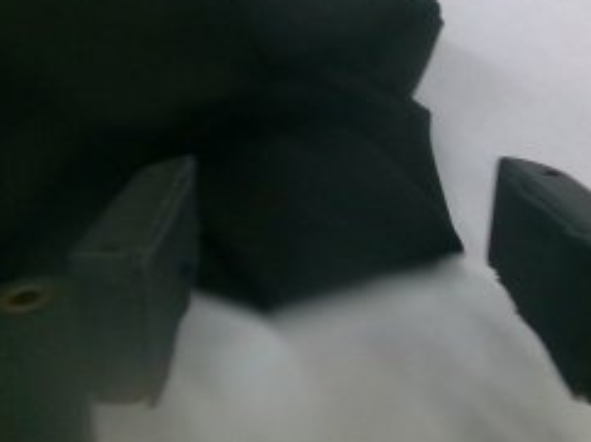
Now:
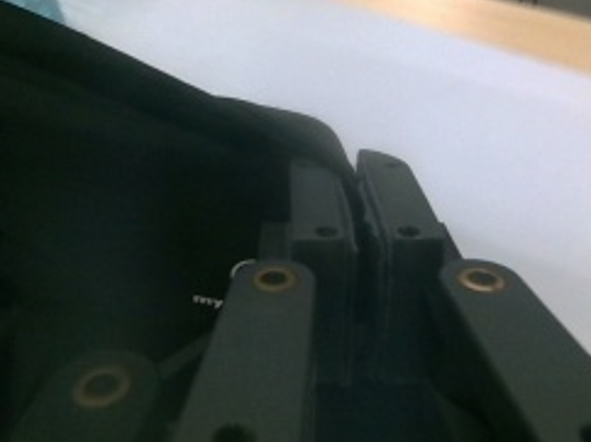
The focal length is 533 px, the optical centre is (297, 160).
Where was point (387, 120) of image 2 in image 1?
out of view
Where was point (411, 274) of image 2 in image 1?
on the gripper
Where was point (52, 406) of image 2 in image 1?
on the gripper
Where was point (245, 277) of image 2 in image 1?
on the gripper
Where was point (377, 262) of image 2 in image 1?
on the gripper
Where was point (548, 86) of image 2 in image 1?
out of view
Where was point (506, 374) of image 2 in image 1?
on the gripper
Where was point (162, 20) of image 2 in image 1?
out of view
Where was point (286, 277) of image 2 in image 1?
on the gripper
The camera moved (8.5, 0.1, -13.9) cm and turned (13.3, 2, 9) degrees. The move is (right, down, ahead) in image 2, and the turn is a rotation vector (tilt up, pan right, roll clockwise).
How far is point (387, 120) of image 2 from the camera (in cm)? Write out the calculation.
Same point in image 1: out of view, so can't triangulate
Estimated depth ≈ 31.3 cm
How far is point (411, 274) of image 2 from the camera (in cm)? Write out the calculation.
Same point in image 1: it moves with the camera, so can't triangulate
Estimated depth ≈ 8.1 cm
